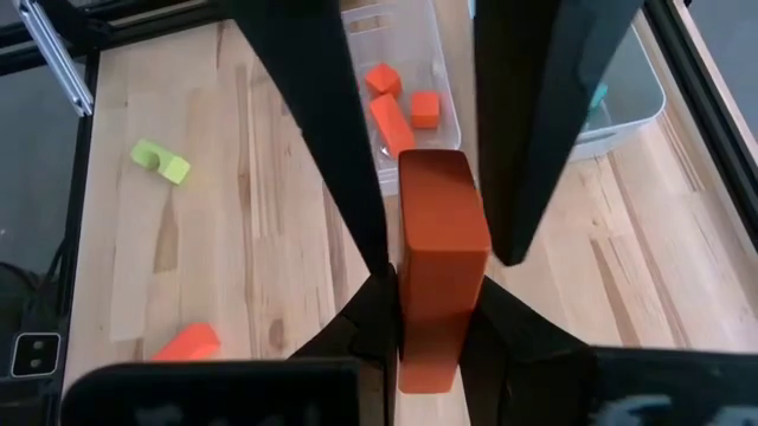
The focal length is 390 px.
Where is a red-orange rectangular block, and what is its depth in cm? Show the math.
Position in the image: (445, 232)
Edge pixels: (401, 271), (484, 271)
Size in the image = 484 − 401 = 83 px
True size ≈ 1.5 cm
Distance = focal length × true size / size in the image = 390 × 1.5 / 83 = 7.0 cm
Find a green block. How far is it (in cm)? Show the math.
Position in the image: (154, 157)
Edge pixels: (133, 147), (186, 174)
Size in the image = √((186 − 133)² + (174 − 147)²) = 59 px
True size ≈ 6.9 cm
Distance = focal length × true size / size in the image = 390 × 6.9 / 59 = 45.6 cm
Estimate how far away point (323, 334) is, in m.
0.066
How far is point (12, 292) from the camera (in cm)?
42.3
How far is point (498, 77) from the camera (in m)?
0.074
